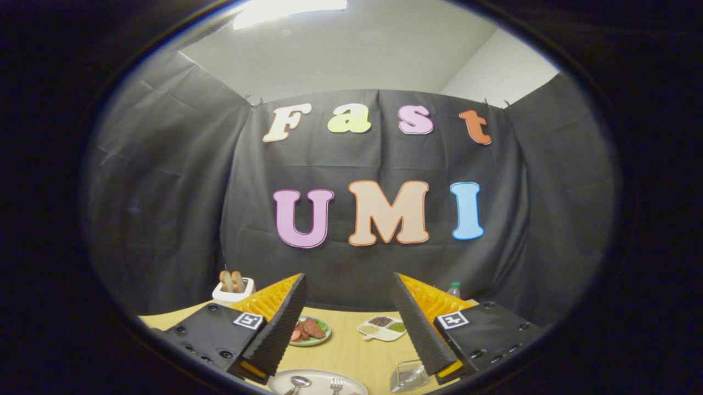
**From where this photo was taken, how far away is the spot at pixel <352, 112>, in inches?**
Approximately 38.2 in.

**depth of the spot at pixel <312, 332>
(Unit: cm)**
43.7 cm from the camera.

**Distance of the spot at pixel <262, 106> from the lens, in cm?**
104.7 cm or so.

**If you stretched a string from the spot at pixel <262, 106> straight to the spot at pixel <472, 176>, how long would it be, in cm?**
Somewhere around 153.7 cm.

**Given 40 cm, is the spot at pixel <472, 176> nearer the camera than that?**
no

